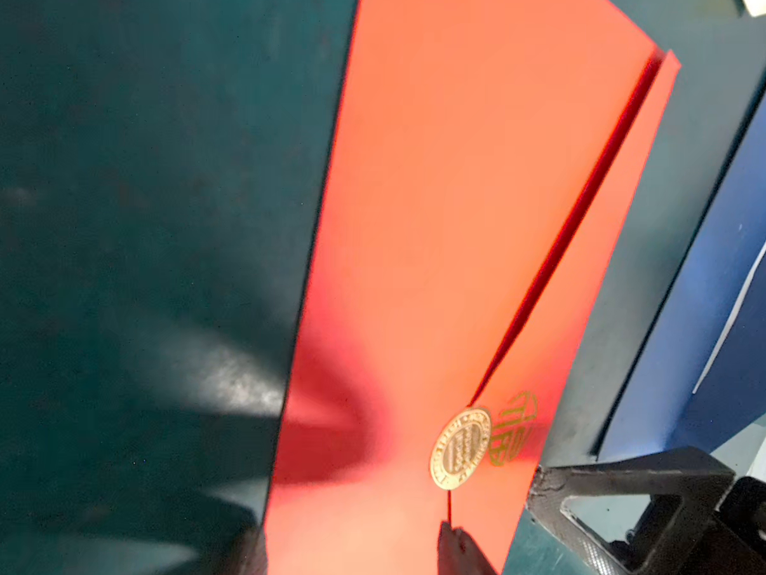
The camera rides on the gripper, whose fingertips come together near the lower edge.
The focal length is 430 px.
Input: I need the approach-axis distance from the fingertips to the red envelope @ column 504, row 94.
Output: Roughly 0.041 metres
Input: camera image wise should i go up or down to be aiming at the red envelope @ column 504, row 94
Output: Up
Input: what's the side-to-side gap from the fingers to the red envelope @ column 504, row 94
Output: Right by 0.033 metres
